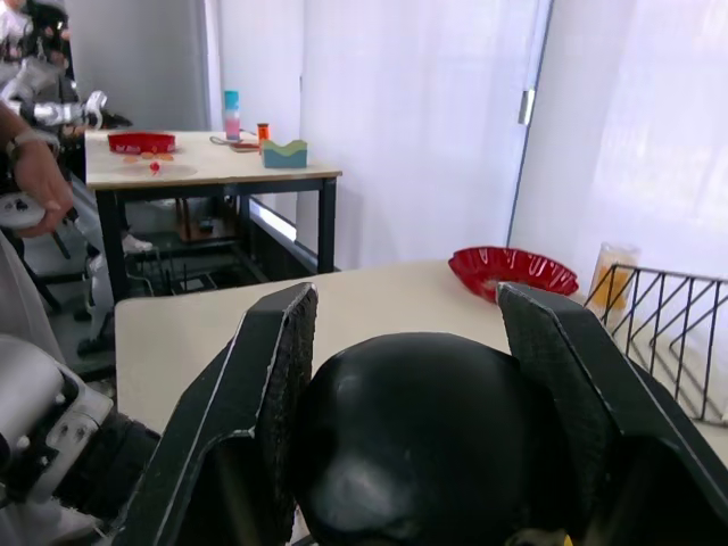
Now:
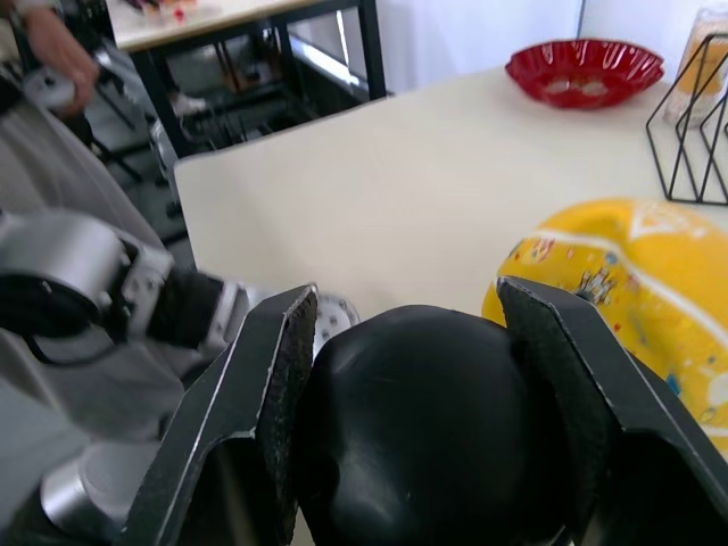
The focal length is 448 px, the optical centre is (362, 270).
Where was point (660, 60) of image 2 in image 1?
[574, 276]
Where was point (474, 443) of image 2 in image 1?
on the gripper
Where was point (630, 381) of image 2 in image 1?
on the gripper
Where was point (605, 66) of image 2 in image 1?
[531, 273]
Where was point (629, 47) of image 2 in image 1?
[549, 261]
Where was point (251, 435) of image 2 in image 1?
on the gripper
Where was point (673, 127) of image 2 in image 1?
hidden
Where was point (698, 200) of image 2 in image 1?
hidden
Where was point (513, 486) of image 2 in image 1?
on the gripper
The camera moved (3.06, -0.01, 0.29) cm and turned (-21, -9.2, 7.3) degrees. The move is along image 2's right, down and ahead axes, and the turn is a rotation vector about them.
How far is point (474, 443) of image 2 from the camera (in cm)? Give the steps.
Same point in image 1: it moves with the camera, so can't triangulate
Depth ~ 6.7 cm
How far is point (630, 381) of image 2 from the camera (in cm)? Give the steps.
Same point in image 1: it moves with the camera, so can't triangulate
Depth ~ 6.1 cm
